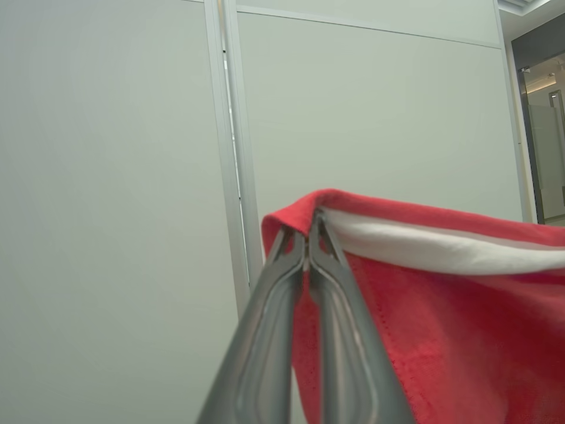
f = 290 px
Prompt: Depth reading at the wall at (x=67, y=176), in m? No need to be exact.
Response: 0.56 meters

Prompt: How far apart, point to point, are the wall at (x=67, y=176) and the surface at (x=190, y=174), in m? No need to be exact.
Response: 0.23 meters

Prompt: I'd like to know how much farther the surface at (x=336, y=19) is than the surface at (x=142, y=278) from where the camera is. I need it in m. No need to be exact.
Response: 0.17 meters

